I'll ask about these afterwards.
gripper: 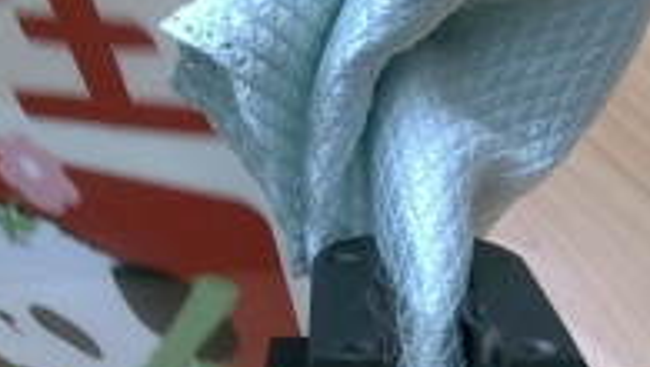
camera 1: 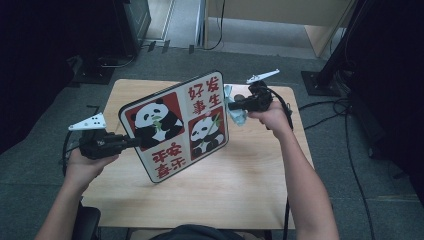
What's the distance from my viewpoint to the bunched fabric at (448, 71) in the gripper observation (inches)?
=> 3.9 inches
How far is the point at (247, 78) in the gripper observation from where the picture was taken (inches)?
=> 3.5 inches
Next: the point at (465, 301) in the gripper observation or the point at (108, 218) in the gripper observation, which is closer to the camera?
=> The point at (465, 301) in the gripper observation
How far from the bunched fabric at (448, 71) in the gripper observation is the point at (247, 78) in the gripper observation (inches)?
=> 1.1 inches
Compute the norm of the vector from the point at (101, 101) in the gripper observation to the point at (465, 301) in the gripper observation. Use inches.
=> 2.9 inches
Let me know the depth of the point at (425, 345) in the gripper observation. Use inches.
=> 3.3 inches
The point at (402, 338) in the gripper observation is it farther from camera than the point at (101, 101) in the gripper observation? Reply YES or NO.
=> NO
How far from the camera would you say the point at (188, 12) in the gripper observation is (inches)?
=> 3.3 inches
